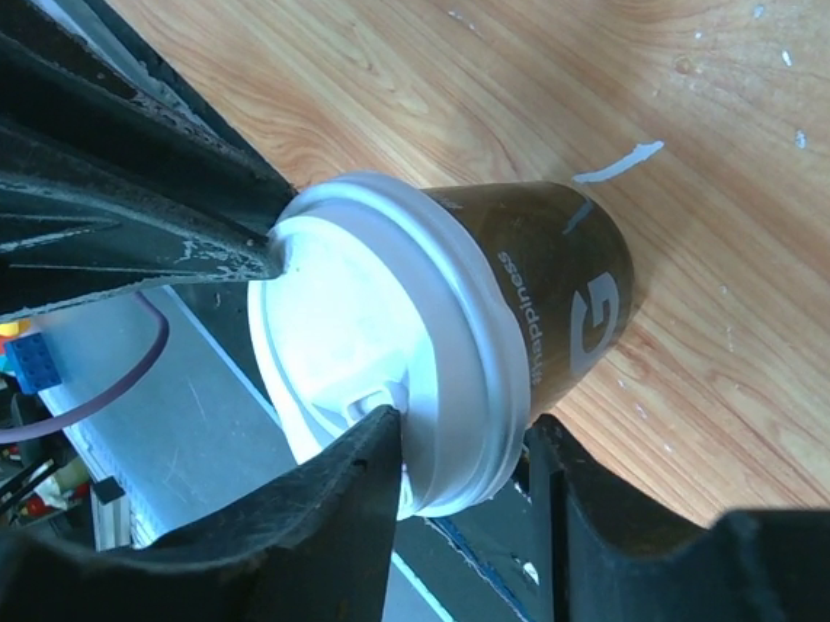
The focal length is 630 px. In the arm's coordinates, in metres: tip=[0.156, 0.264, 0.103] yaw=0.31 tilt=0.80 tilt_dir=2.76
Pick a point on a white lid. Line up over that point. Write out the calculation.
White lid: at (381, 318)
Spot straight below the gripper: (592, 341)
Error right in the image ≈ -0.009 m
Error up in the image ≈ 0.028 m
Image right, in the arm's axes = (cos(yaw), sin(yaw)) = (cos(0.31), sin(0.31)) = (0.952, 0.305)
Image up, in the arm's axes = (-sin(yaw), cos(yaw)) = (-0.305, 0.952)
Move = error right * image right + error up * image up = -0.009 * (0.952, 0.305) + 0.028 * (-0.305, 0.952) = (-0.017, 0.024) m
Target = tip + move = (0.156, 0.264) + (-0.017, 0.024) = (0.139, 0.288) m
Length of the move = sqrt((-0.017)^2 + 0.024^2) = 0.029 m
Lined up before moving (within 0.02 m)? 0.029 >= 0.02, so no
